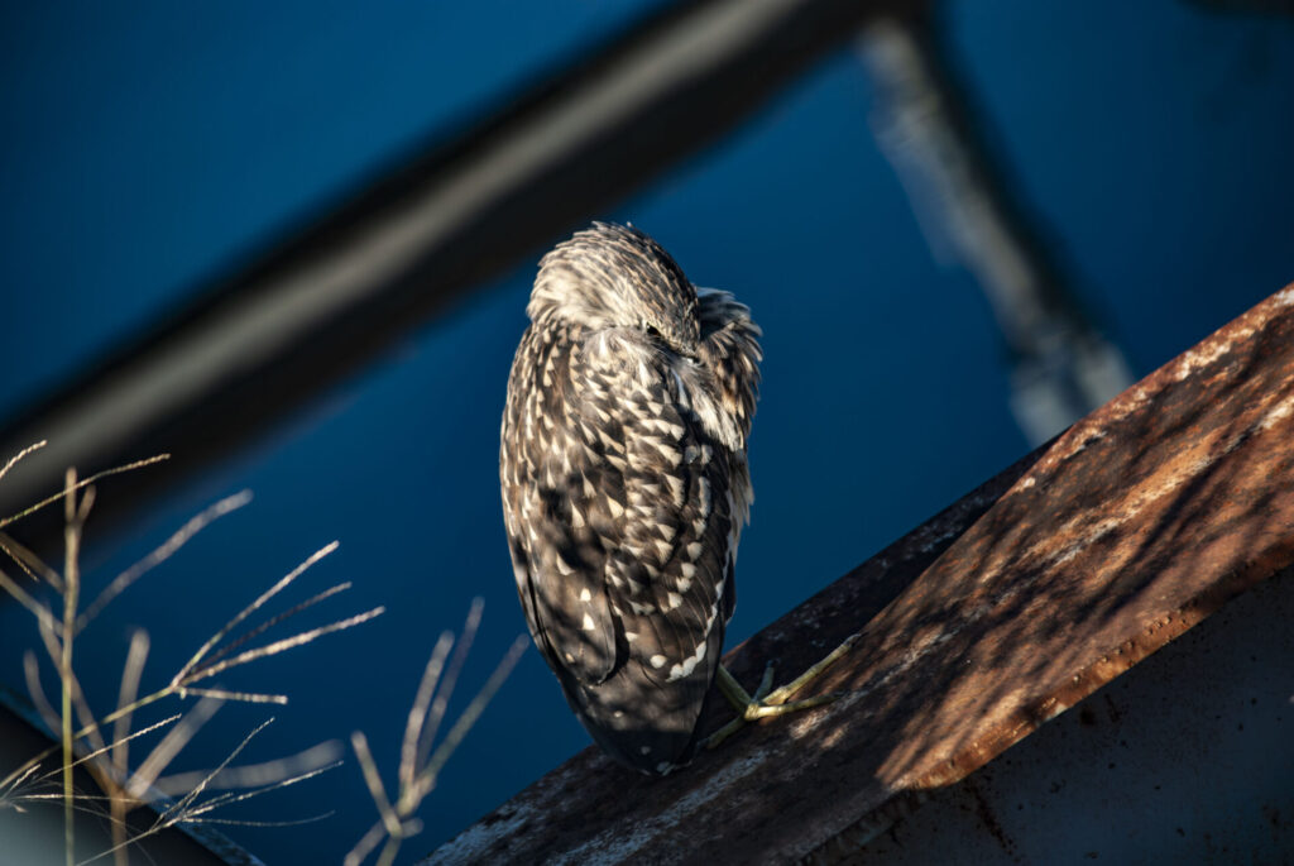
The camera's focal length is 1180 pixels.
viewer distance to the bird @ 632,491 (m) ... 0.772
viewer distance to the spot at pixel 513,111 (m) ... 1.081
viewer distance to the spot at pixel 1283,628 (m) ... 0.566
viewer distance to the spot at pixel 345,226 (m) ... 1.059
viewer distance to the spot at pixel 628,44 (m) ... 1.107
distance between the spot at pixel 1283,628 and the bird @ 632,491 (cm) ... 38.0
